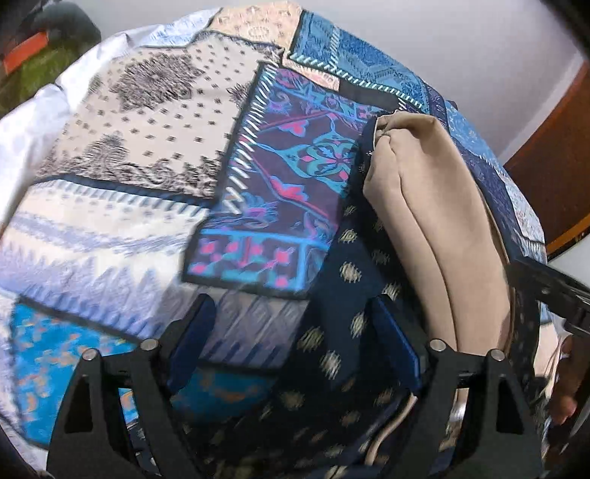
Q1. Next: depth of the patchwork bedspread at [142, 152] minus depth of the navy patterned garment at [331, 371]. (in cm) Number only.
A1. 5.5

